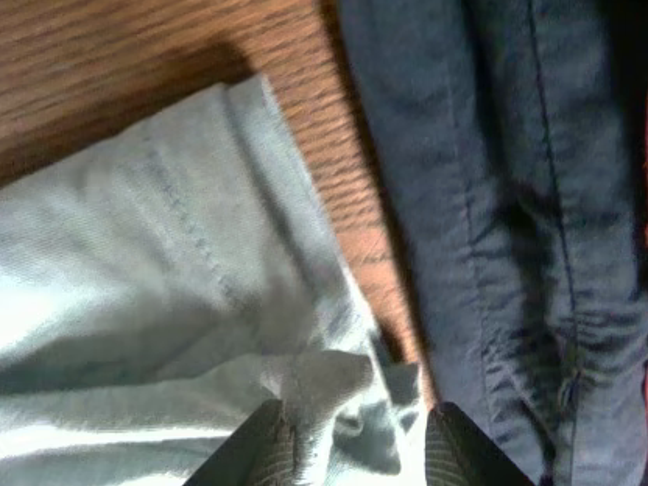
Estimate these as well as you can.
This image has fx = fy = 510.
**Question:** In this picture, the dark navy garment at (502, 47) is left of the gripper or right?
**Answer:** right

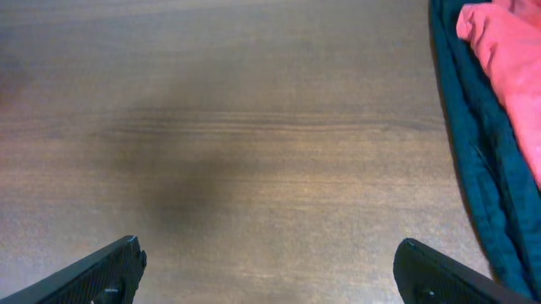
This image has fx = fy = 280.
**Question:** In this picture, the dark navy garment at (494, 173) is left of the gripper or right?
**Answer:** right

